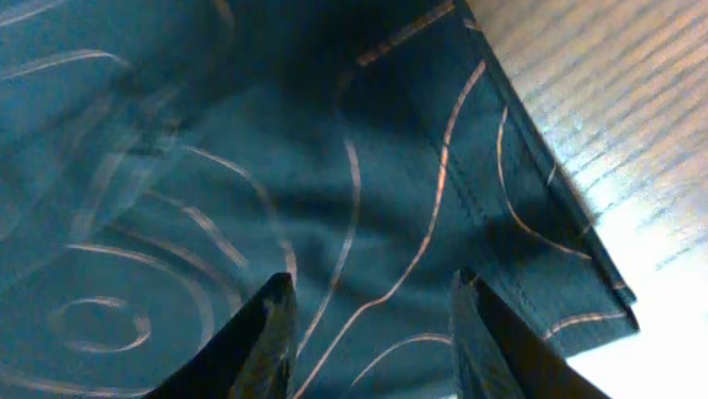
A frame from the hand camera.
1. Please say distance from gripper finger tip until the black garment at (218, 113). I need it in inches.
2.4 inches
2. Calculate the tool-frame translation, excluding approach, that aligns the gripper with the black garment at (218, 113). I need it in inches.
1.5 inches left, 1.0 inches up
